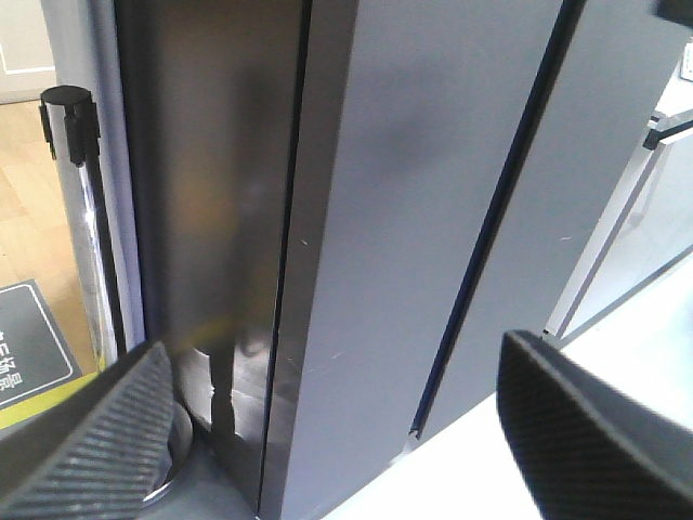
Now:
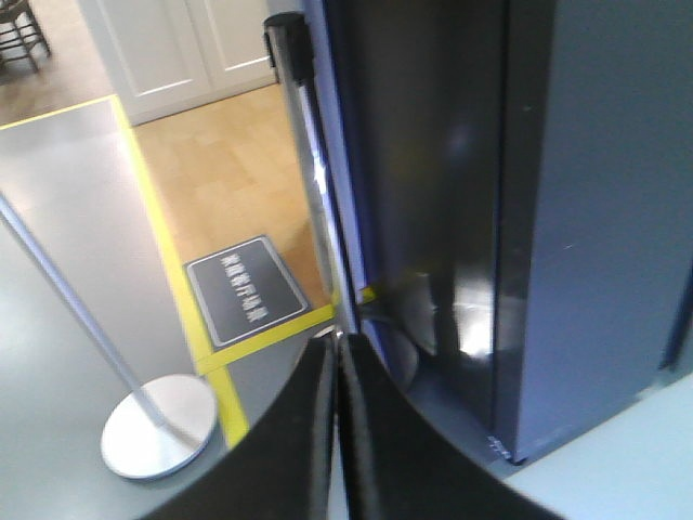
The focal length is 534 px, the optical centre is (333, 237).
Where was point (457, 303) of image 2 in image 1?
[234, 390]
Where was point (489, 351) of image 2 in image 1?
[261, 441]
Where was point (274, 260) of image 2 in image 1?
[41, 312]
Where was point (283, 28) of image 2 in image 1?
[63, 108]
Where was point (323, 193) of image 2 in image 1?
[98, 275]
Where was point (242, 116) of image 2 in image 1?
[19, 130]
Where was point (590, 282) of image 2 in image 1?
[352, 382]
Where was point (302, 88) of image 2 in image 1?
[82, 168]
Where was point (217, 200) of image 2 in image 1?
out of view
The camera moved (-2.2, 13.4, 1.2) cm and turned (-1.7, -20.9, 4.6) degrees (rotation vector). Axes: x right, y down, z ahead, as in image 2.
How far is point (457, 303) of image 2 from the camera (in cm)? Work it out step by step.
Same point in image 1: (234, 390)
Lens distortion: small
Without the rotation = (234, 390) rotated by (1.7, 20.9, -4.6) degrees = (443, 373)
Parallax in y = 373 - 303 = 70 px
Pixels from centre = 373 - 237 = 136 px
Depth = (focal length × move down - pixels from centre × move ahead) / parallax = (534 × 13.4 - 136 × 1.2) / 70 = (7155.6 - 163.2) / 70 = 6992.4 / 70 = 99.9 cm
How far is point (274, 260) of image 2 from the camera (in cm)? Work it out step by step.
Same point in image 1: (41, 312)
Lens distortion: small
Without the rotation = (41, 312) rotated by (1.7, 20.9, -4.6) degrees = (266, 301)
Parallax in y = 301 - 260 = 41 px
Pixels from centre = 301 - 237 = 64 px
Depth = (focal length × move down - pixels from centre × move ahead) / parallax = (534 × 13.4 - 64 × 1.2) / 41 = (7155.6 - 76.8) / 41 = 7078.8 / 41 = 172.7 cm
